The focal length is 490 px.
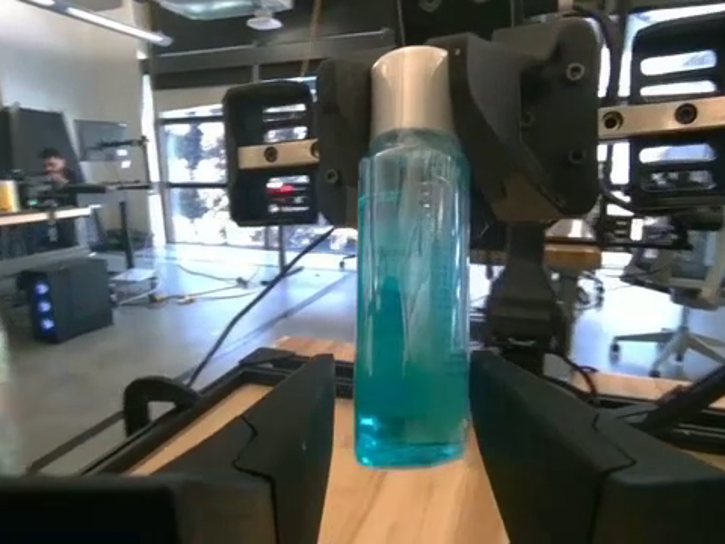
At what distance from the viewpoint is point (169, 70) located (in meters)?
4.848

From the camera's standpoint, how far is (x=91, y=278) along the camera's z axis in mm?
3221

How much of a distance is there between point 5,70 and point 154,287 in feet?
6.922

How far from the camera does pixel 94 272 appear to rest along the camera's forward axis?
3.244m

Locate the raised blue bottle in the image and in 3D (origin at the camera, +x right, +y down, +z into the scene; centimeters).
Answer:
[407,259], at (0.9, -0.3, 9.8)

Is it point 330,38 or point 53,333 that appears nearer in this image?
point 53,333

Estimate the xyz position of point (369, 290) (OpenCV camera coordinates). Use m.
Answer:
(0.001, 0.004, 0.100)

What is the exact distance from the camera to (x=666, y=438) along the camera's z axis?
0.514 m

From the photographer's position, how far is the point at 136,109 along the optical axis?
193.06 inches

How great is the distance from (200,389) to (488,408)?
59.1cm

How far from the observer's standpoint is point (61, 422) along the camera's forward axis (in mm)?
2113

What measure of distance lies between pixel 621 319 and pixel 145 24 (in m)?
4.956

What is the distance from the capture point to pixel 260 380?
671 millimetres

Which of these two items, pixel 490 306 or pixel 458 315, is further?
pixel 490 306

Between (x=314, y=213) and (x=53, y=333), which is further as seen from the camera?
(x=53, y=333)

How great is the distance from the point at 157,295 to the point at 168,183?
1399 millimetres

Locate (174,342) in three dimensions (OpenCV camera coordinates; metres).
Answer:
(-1.180, 0.441, 3.058)

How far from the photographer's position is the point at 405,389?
3.87 inches
